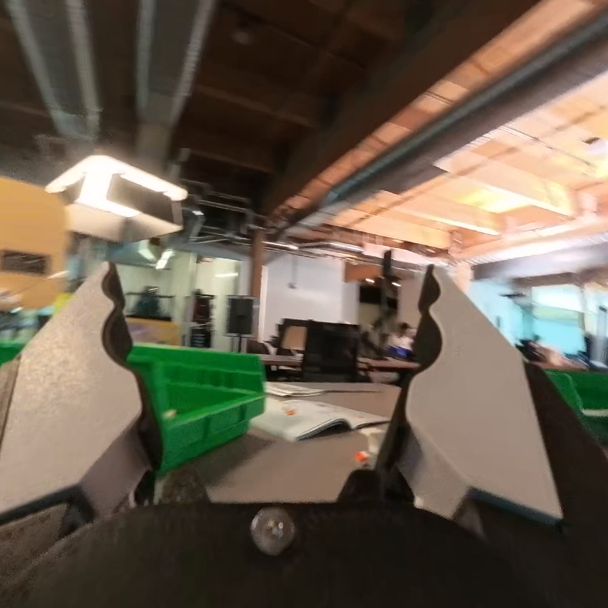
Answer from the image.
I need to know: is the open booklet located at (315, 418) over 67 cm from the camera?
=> No
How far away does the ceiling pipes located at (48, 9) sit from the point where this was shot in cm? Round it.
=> 198 cm
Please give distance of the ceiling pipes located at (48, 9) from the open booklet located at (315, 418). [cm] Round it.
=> 295 cm
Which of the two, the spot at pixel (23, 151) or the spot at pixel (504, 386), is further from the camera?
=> The spot at pixel (23, 151)
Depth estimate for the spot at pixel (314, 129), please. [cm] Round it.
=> 413 cm
